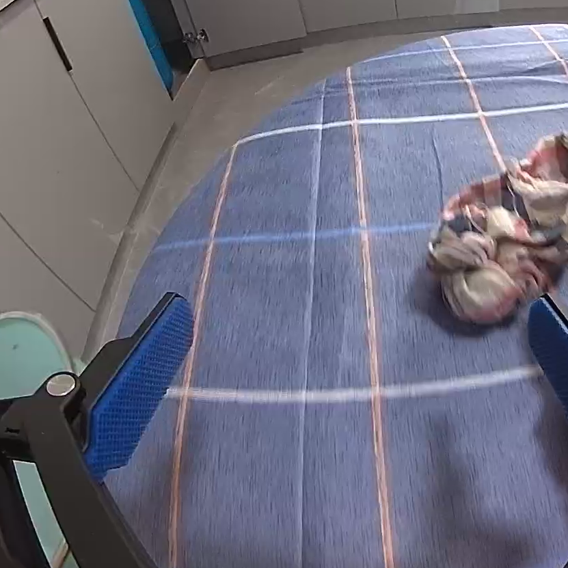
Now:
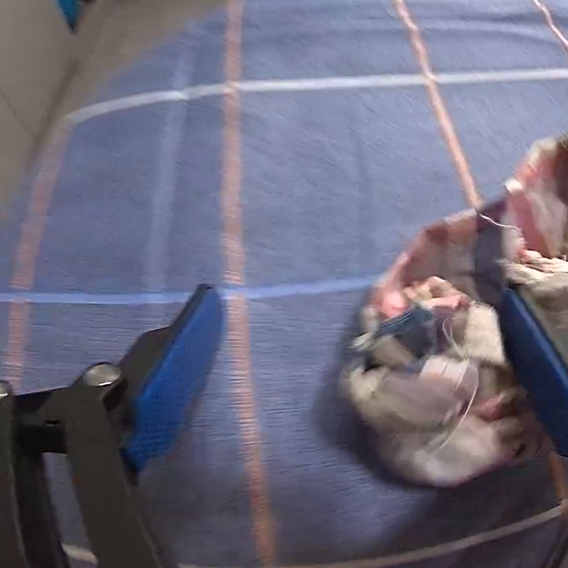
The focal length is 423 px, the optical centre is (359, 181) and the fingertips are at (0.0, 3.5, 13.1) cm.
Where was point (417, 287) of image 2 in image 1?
[462, 207]
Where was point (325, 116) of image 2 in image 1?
[414, 137]
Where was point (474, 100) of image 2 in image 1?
[511, 125]
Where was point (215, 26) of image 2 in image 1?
[337, 85]
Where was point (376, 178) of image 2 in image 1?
[447, 170]
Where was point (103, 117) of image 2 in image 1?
[262, 140]
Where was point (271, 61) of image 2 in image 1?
[378, 106]
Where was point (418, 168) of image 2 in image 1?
[473, 165]
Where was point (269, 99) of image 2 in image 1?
[379, 128]
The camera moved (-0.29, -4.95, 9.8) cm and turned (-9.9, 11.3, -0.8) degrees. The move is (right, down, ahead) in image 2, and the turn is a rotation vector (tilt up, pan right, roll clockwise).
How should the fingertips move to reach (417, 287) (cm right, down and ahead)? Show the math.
Match in image 1: (462, 207)
Lens distortion: small
With the camera's turn undone = (462, 207) rotated by (9.9, -11.3, 0.8) degrees = (377, 135)
Shift in y = 135 - 287 = -152 px
Pixels from centre = 135 - 181 = -46 px
Depth = (focal length * move down - pixels from centre * move ahead) / shift = (423 * (-4.95) - (-46) * 9.8) / (-152) = (-2093.85 - (-450.8)) / (-152) = -1643.05 / (-152) = 10.8 cm
Right of the camera = (x - centre x) * depth / focal length = (417 - 359) * 10.8 / 423 = 1.5 cm
Down from the camera = (y - centre y) * depth / focal length = (287 - 181) * 10.8 / 423 = 2.7 cm
Offset = (right, down, depth) - fingertips = (1.5, 2.7, 10.8) - (0.0, 3.5, 13.1) = (1.5, -0.8, -2.3) cm
Between the fingers? maybe
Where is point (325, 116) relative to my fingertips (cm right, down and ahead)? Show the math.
Match in image 1: (414, 137)
Lens distortion: small
With the camera's turn undone = (414, 137) rotated by (9.9, -11.3, 0.8) degrees = (332, 62)
Shift in y = 62 - 116 = -54 px
Pixels from centre = 62 - 181 = -119 px
Depth = (focal length * move down - pixels from centre * move ahead) / shift = (423 * (-4.95) - (-119) * 9.8) / (-54) = (-2093.85 - (-1166.2)) / (-54) = -927.65 / (-54) = 17.2 cm
Right of the camera = (x - centre x) * depth / focal length = (325 - 359) * 17.2 / 423 = -1.4 cm
Down from the camera = (y - centre y) * depth / focal length = (116 - 181) * 17.2 / 423 = -2.6 cm
Offset = (right, down, depth) - fingertips = (-1.4, -2.6, 17.2) - (0.0, 3.5, 13.1) = (-1.4, -6.1, 4.1) cm
Between the fingers? no
